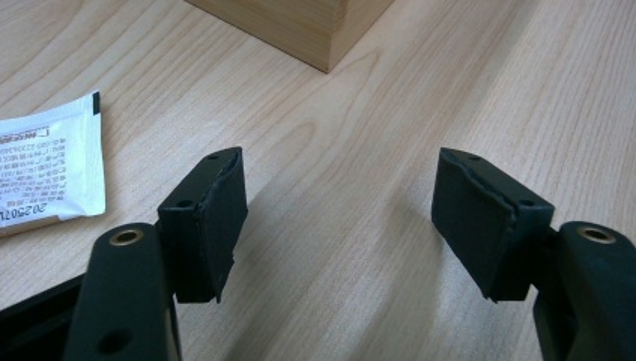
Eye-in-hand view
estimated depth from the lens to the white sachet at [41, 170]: 0.10 m
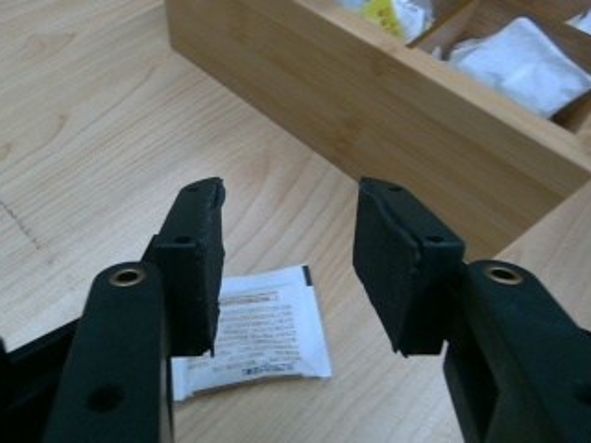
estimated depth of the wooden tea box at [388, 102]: 0.17 m
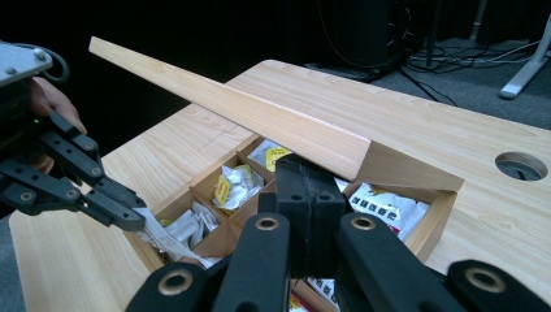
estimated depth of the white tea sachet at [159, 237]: 0.20 m
